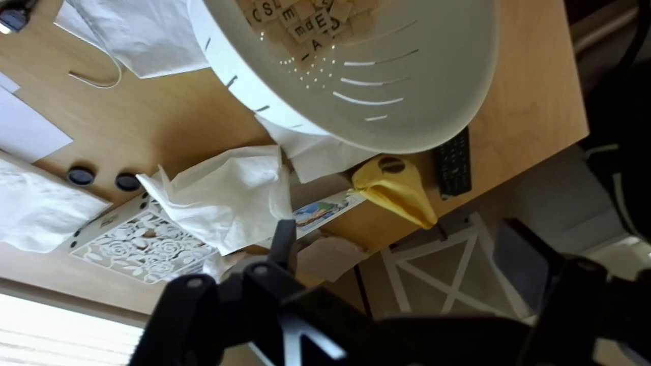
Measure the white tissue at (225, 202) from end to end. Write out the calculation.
True size ≈ 16.7 cm
Edge pixels: (169, 216), (288, 188)
Size in the image = √((288 - 169)² + (216 - 188)²) = 122 px
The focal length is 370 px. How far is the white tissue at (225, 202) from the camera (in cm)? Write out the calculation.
Distance = focal length × true size / size in the image = 370 × 16.7 / 122 = 50.6 cm
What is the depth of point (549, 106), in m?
0.60
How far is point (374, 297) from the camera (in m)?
1.30
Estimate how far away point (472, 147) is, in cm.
62.6
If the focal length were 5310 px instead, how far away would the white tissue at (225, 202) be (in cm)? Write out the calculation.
Distance = focal length × true size / size in the image = 5310 × 16.7 / 122 = 726.9 cm
